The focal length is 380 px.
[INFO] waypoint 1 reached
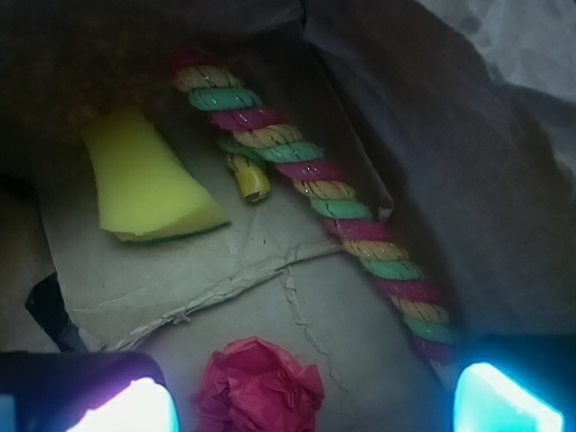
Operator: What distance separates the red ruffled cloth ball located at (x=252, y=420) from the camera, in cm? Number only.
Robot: 13.0
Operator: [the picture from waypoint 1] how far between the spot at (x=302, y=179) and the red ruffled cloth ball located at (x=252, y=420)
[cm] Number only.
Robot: 9.6
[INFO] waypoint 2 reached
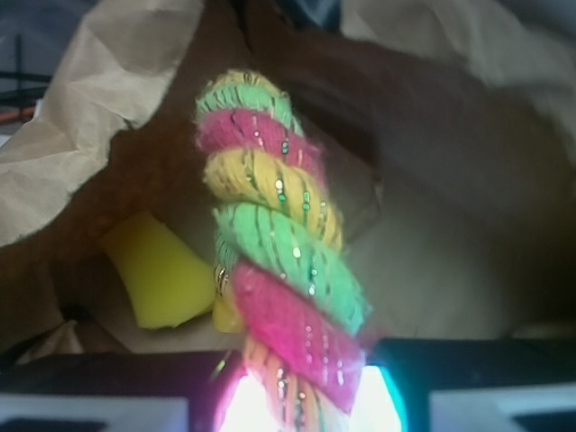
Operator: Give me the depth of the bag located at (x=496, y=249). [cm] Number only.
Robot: 21.0
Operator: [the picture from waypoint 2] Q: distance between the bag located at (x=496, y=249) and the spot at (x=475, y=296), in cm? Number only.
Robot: 3.0
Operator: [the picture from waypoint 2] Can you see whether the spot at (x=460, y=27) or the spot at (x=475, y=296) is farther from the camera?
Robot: spot at (x=475, y=296)
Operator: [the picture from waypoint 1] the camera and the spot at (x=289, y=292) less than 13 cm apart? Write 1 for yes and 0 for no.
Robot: 0
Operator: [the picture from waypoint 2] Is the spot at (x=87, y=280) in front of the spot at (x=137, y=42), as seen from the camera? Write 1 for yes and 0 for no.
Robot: 0
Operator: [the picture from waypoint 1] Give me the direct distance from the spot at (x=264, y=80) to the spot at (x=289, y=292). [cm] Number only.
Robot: 10.5
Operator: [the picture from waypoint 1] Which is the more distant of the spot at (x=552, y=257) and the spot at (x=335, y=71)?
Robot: spot at (x=335, y=71)
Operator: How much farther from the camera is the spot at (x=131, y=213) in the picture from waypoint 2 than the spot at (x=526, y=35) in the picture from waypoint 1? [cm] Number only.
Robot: 13.8
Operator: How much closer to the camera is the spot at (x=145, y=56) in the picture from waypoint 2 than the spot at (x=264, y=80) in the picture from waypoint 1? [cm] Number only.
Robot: 10.2
